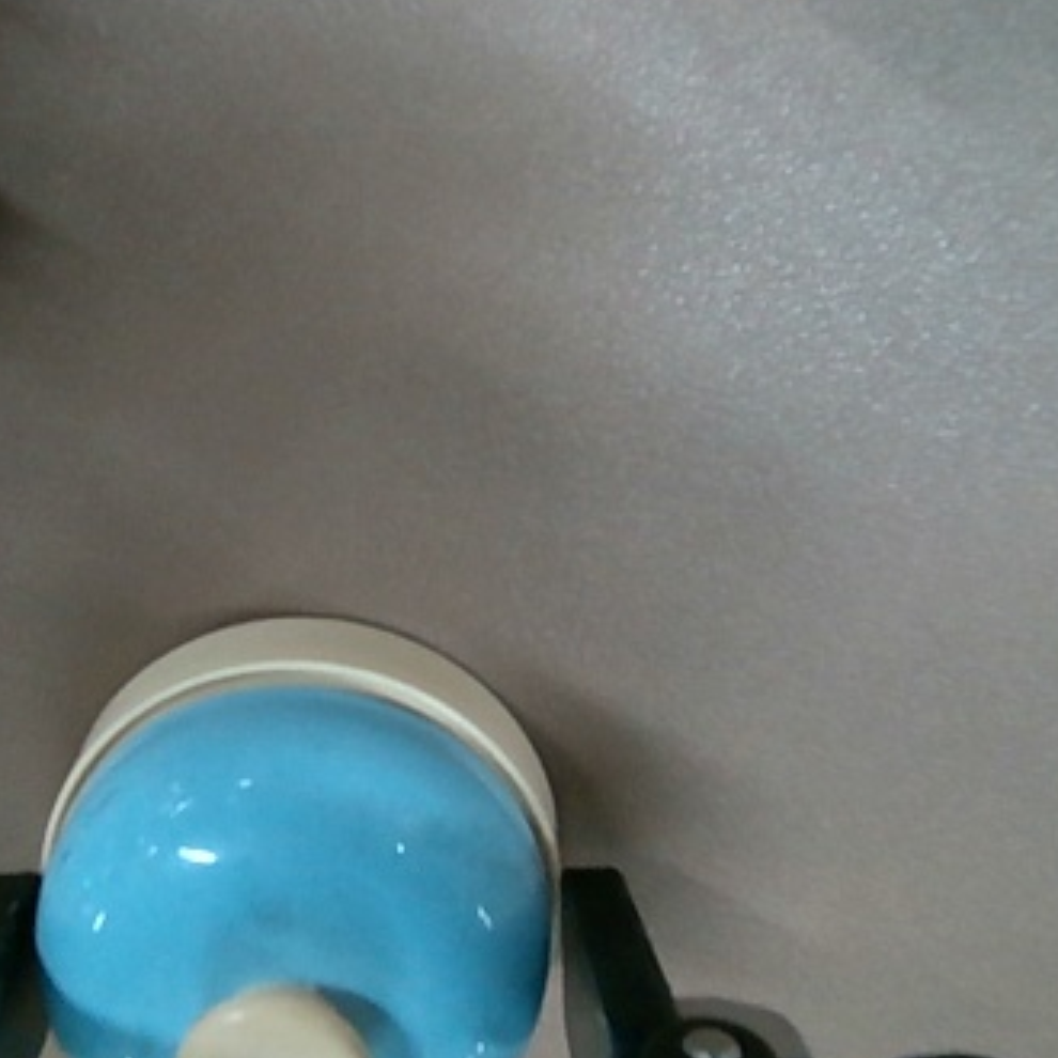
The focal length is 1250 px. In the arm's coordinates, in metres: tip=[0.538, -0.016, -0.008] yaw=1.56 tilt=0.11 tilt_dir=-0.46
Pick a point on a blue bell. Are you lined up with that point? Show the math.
Blue bell: pixel (296, 931)
Where the gripper would land: (300, 921)
Error right in the image ≈ 0.004 m
Error up in the image ≈ 0.023 m
Image right, in the arm's axes = (cos(yaw), sin(yaw)) = (cos(1.56), sin(1.56)) = (0.011, 1.000)
Image up, in the arm's axes = (-sin(yaw), cos(yaw)) = (-1.000, 0.011)
Move = error right × image right + error up × image up = 0.004 × (0.011, 1.000) + 0.023 × (-1.000, 0.011) = (-0.023, 0.004) m
Goal = tip + move = (0.538, -0.016) + (-0.023, 0.004) = (0.515, -0.012) m
Distance to move = √((-0.023)² + 0.004²) = 0.023 m
Lined up (within 0.02 m)? 0.023 ≥ 0.02, so no
